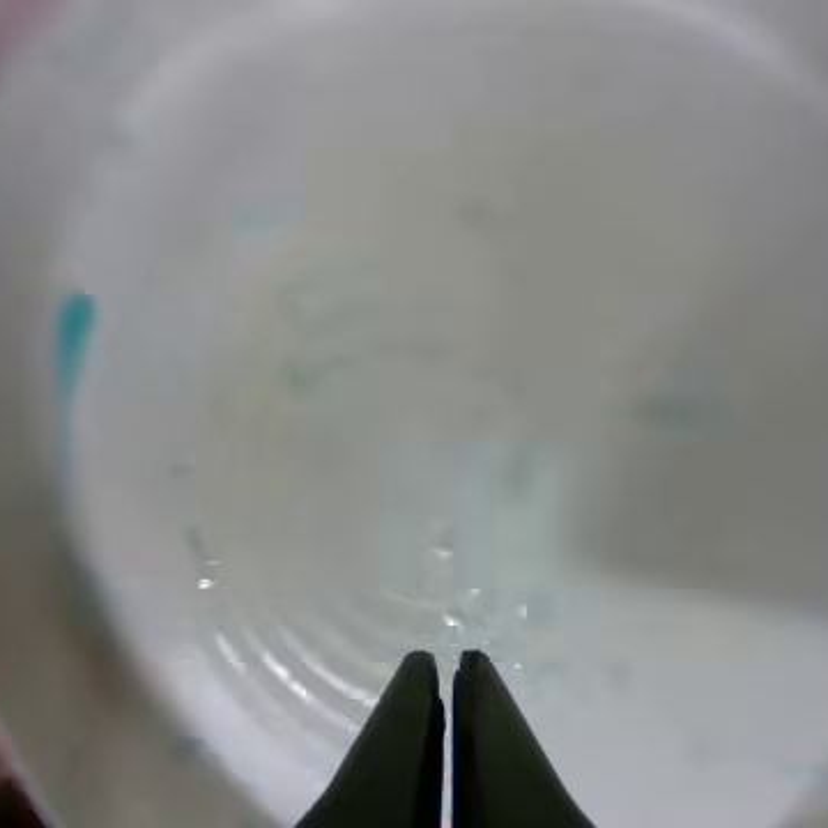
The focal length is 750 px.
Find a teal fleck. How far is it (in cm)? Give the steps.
Pixel: (77, 309)
Opposite edges: (70, 404), (78, 293)
Span in pixels = sqrt((78 - 70)^2 + (404 - 293)^2) = 111 px
Real span ≈ 2.3 cm
Depth = focal length * real span / span in pixels = 750 * 2.3 / 111 = 15.5 cm
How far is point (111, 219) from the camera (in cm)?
13.9
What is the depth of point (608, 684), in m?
0.14
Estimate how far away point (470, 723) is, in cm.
7.1
